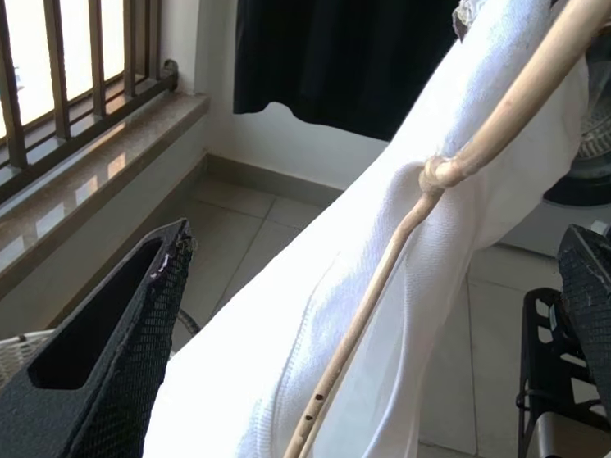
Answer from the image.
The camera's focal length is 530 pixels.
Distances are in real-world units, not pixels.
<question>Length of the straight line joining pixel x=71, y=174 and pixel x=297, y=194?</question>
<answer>It's about 70.3 cm.</answer>
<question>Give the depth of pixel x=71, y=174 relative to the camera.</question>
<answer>The depth is 105.7 cm.</answer>
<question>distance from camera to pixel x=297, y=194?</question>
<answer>161.4 cm, roughly.</answer>
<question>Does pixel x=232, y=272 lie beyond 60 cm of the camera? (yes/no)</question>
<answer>Yes.</answer>
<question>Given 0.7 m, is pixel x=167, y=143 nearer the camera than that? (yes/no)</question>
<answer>No.</answer>
